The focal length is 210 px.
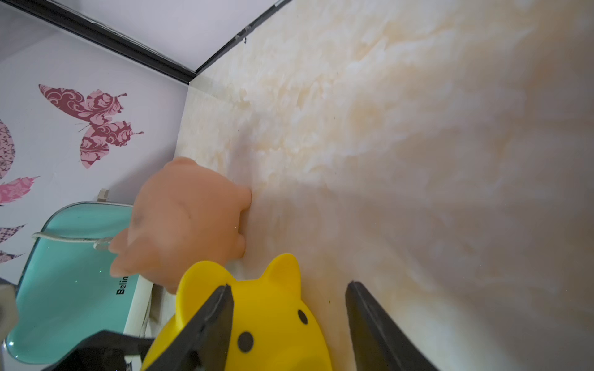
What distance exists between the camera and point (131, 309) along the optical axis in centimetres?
38.7

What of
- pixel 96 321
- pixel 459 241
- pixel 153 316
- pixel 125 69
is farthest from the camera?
pixel 125 69

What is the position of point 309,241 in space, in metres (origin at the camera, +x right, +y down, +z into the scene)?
(0.016, 0.047, 0.167)

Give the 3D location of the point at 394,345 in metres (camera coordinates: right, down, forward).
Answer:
(0.030, 0.045, 0.060)

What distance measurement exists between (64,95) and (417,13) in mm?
669

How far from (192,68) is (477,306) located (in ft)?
2.26

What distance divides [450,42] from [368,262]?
0.13m

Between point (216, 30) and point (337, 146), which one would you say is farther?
point (216, 30)

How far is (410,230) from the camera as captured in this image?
116mm

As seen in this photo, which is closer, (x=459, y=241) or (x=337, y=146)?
(x=459, y=241)

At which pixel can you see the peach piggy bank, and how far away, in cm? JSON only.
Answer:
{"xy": [186, 221], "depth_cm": 18.2}

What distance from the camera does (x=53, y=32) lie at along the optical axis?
43.8cm

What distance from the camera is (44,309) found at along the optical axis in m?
0.33

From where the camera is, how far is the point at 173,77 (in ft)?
1.88

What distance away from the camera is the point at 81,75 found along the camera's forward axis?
1.547 feet

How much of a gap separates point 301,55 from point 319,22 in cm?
3.2

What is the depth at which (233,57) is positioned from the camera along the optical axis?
35.5cm

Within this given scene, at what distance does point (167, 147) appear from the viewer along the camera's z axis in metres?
0.59
